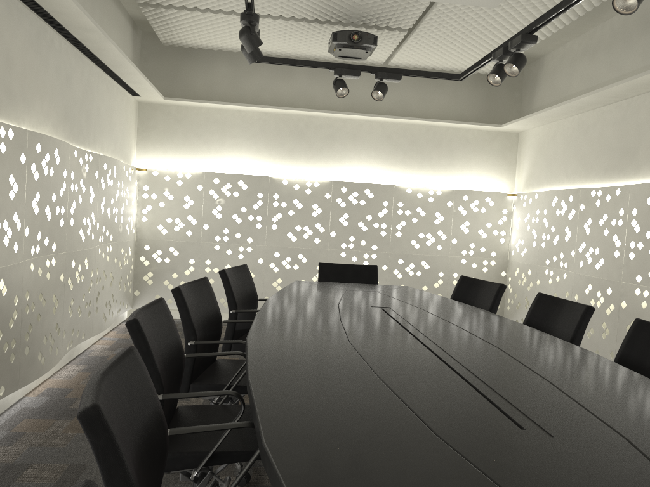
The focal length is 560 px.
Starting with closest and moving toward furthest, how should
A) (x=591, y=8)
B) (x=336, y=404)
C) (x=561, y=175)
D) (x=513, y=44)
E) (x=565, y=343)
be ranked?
(x=336, y=404)
(x=565, y=343)
(x=513, y=44)
(x=591, y=8)
(x=561, y=175)

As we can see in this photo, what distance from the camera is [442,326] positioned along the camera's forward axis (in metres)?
2.31

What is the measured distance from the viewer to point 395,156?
551cm

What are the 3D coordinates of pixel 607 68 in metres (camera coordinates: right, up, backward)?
(2.10, 1.30, -4.18)

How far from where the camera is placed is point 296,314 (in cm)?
236

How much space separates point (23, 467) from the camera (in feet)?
7.36

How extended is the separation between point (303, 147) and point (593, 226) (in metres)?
2.66

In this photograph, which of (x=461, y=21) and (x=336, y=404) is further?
(x=461, y=21)

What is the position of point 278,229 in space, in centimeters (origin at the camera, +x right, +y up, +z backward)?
(-44, 13, -529)

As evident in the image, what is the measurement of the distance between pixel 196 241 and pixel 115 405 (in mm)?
4272

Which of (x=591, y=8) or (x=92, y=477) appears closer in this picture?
(x=92, y=477)

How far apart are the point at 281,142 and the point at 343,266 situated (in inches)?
76.7

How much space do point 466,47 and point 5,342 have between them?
383 cm

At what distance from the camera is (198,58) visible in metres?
5.27

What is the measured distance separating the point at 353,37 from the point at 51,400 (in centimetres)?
297

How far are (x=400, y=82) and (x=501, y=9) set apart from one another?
1.84 metres

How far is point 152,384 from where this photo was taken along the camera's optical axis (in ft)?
4.24

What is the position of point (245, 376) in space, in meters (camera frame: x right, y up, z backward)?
(-0.33, -0.56, -2.35)

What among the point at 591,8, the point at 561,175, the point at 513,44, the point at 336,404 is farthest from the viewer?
the point at 561,175

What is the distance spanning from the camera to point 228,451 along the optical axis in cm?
163

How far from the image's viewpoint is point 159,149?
5.28m

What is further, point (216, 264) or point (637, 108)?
point (216, 264)

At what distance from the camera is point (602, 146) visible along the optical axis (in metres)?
4.20
